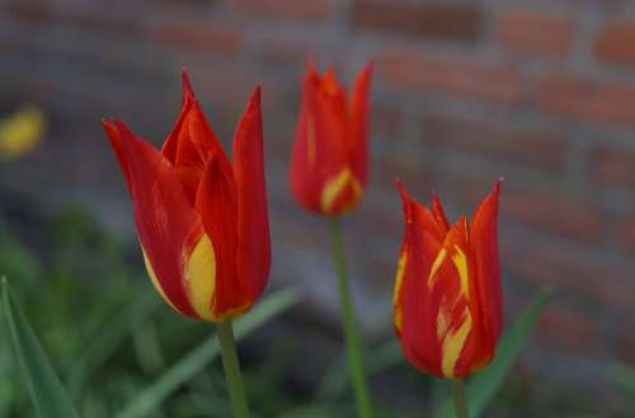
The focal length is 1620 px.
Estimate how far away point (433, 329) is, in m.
0.50
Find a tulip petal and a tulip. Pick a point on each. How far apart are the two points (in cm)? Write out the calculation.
Tulip petal: pixel (252, 200), depth ≈ 48.4 cm
Tulip: pixel (200, 210), depth ≈ 48.0 cm
Gap across the image ≈ 1.6 cm
Depth gap = 48.4 − 48.0 = 0.4 cm
Straight-line distance = √(gap across the image² + depth gap²) = √(1.6² + 0.4²) = 1.6 cm
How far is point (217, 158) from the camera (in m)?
0.47
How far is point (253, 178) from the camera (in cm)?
48.2
